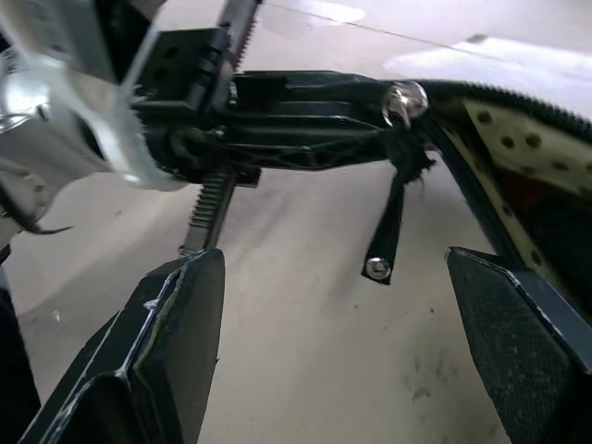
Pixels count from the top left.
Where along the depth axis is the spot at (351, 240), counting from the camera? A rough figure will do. It's roughly 20 cm from the lens.
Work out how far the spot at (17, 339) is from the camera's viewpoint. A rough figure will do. Roughly 27 cm from the viewpoint.
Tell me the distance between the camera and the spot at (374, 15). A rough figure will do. Estimated at 29 cm.
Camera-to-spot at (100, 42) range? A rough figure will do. Approximately 11 cm.
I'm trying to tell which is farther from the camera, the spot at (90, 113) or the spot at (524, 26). Probably the spot at (524, 26).
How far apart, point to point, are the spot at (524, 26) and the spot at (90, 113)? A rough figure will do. Estimated: 25 cm.
